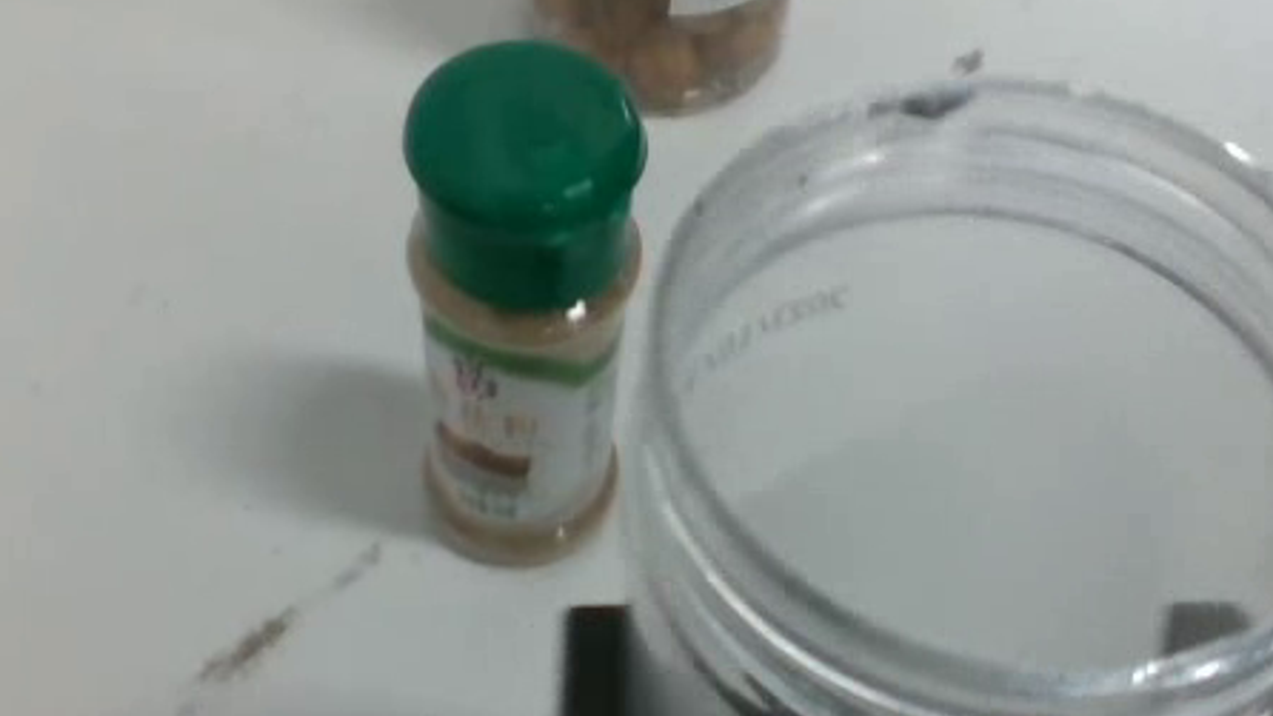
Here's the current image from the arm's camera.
A grasp on the small bottle @ (520, 135) requires a jaw opening of about 3.2 centimetres.
